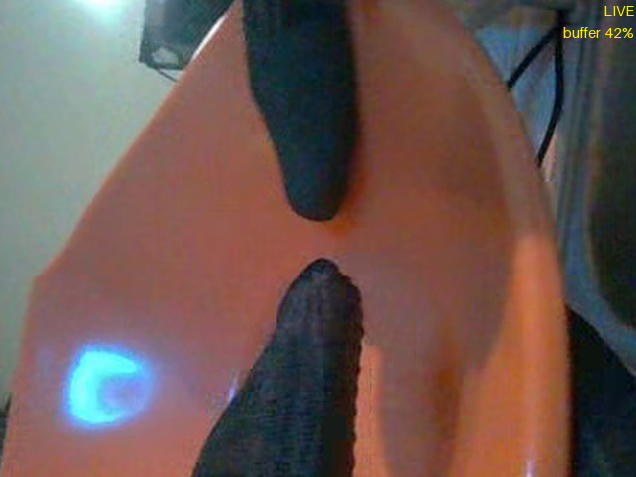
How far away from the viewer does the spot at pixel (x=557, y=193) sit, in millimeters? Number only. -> 386
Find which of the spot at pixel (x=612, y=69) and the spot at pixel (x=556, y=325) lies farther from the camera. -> spot at pixel (x=612, y=69)
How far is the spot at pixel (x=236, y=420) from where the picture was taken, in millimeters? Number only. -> 70
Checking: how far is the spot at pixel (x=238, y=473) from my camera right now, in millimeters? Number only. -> 64
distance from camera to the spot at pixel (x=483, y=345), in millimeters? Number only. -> 72
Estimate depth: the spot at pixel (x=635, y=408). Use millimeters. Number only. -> 61
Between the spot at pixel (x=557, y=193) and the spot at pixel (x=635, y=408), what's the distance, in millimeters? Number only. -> 351
